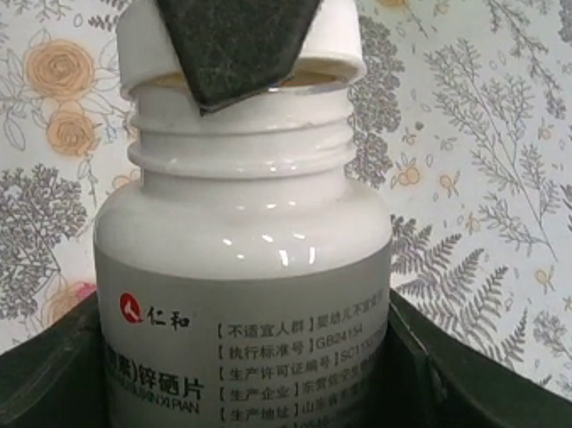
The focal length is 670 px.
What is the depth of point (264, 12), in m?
0.08
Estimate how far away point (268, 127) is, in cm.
9.4
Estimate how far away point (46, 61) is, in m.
0.39
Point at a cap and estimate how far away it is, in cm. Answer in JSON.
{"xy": [334, 43], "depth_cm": 9.4}
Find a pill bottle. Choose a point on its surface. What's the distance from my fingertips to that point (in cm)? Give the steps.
Where the fingertips would meet: at (248, 296), depth: about 14.9 cm
Pill bottle: at (244, 252), depth: about 9.2 cm
Forward = object depth - fingertip depth = 9.2 - 14.9 = -5.7 cm
Right of the fingertips: about 0.0 cm
Down from the fingertips: about -1.3 cm
Straight-line distance = sqrt(forward^2 + right^2 + down^2) = sqrt((-5.7)^2 + 0.0^2 + (-1.3)^2) = 5.8 cm
